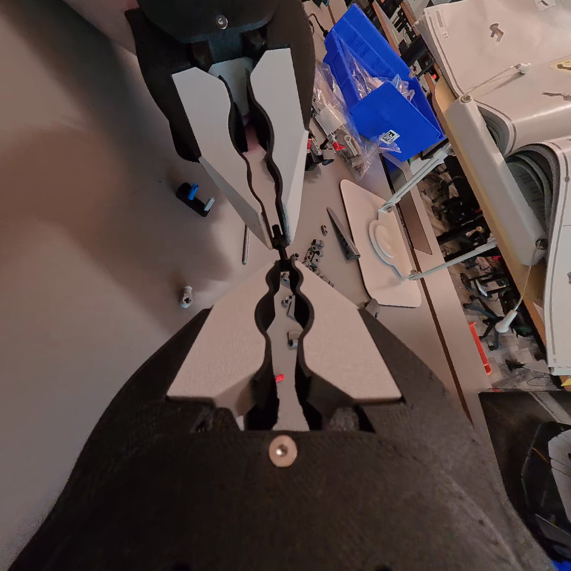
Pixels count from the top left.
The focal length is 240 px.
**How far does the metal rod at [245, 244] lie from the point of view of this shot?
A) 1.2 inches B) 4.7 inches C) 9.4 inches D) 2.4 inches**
C

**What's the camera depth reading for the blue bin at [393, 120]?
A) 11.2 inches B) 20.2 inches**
B

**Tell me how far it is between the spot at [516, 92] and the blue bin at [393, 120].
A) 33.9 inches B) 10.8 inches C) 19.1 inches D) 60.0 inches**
B

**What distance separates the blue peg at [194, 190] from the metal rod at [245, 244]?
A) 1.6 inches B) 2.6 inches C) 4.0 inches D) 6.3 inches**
B

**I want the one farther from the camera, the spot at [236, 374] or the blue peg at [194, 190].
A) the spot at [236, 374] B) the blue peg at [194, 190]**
B

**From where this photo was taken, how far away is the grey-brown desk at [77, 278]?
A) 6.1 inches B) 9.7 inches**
A

